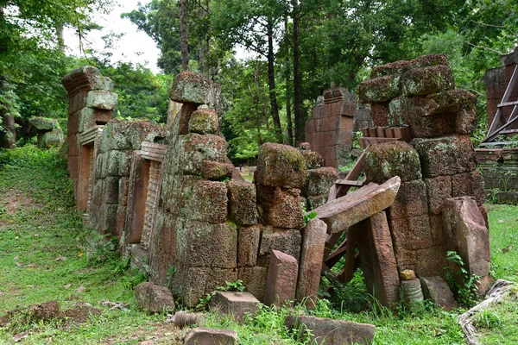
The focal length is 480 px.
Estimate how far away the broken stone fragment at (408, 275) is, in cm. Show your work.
Opposite edges: (399, 275), (416, 275)
Real size ≈ 18.6 cm
Apparent size = 416 - 399 = 17 px
Depth = focal length * real size / apparent size = 480 * 18.6 / 17 = 525.2 cm
